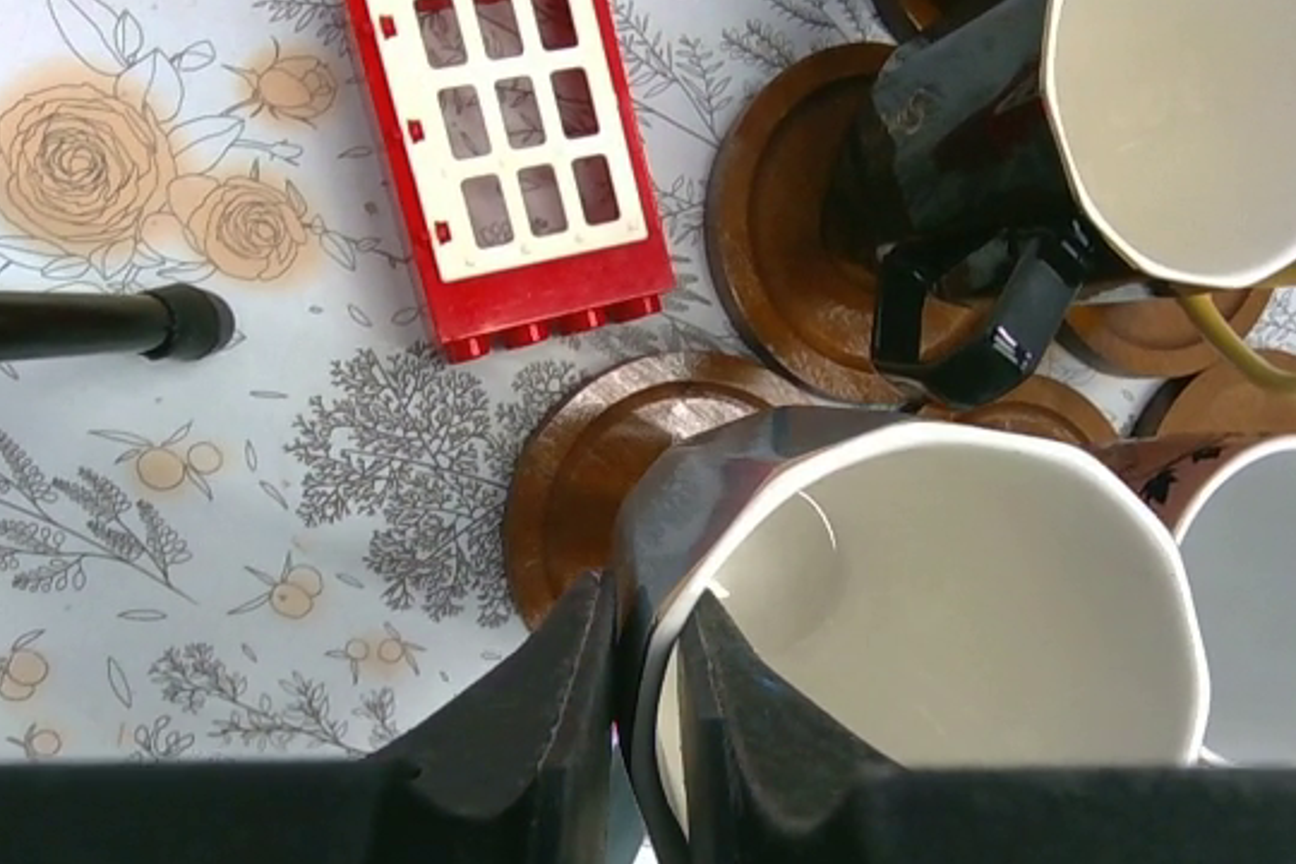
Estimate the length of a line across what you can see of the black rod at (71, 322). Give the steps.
Actual span ≈ 1.2 cm
Opposite edges: (71, 293), (72, 355)
Apparent span = √((72 - 71)² + (355 - 293)²) = 62 px
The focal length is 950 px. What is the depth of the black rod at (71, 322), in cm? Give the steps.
Distance from the camera = focal length · actual span / apparent span = 950 · 1.2 / 62 = 18.4 cm
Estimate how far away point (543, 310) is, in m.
0.238
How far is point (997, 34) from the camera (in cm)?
19.5
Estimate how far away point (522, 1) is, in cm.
22.8
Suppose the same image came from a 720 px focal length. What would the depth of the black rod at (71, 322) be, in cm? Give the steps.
Distance from the camera = focal length · actual span / apparent span = 720 · 1.2 / 62 = 13.9 cm
